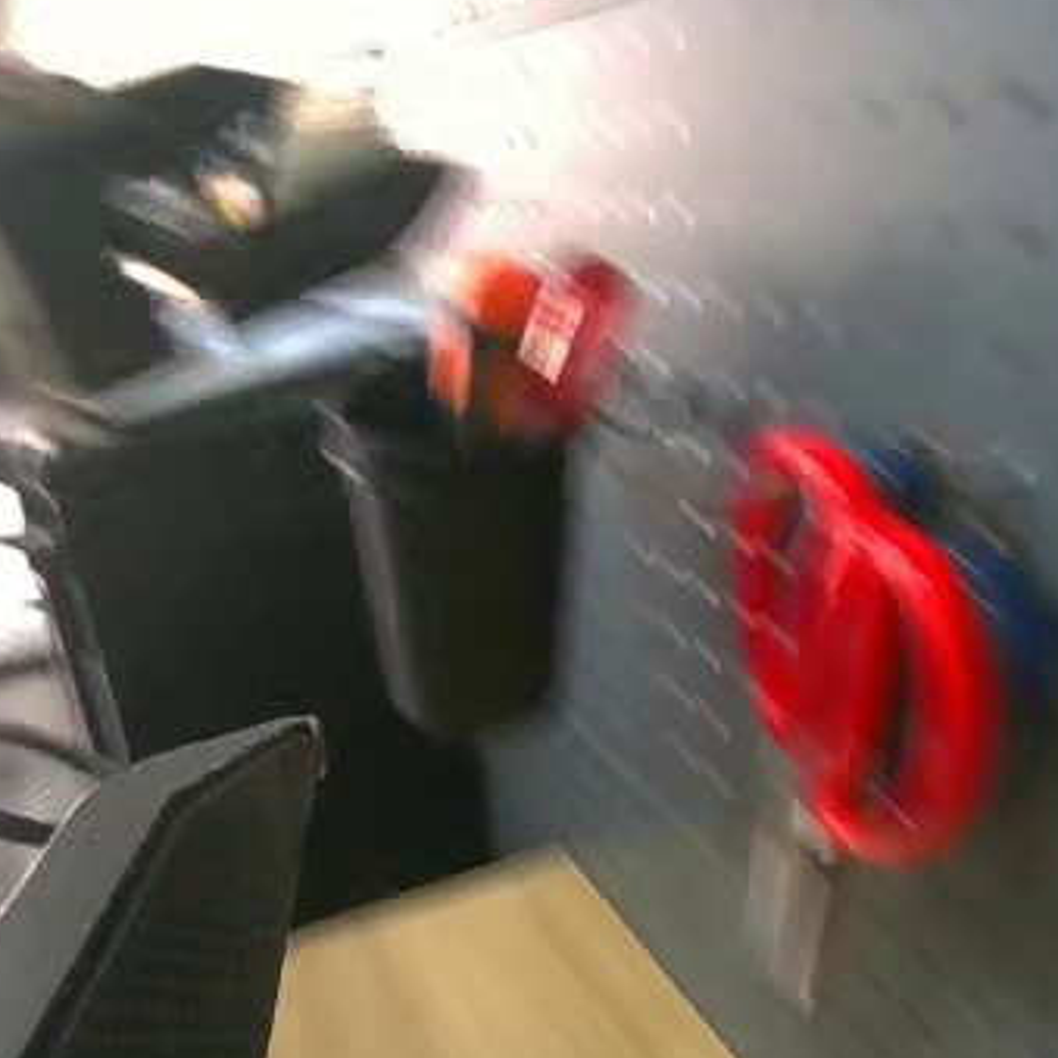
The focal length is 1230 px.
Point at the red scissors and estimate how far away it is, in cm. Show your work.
Location: (875, 663)
Endpoints: (815, 431), (922, 858)
Size in the image = sqrt((922 - 815)**2 + (858 - 431)**2) = 440 px
True size ~ 9.8 cm
Depth = focal length * true size / size in the image = 1230 * 9.8 / 440 = 27.4 cm
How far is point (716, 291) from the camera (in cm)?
34.4
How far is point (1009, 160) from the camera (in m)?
0.230
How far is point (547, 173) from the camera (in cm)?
43.1
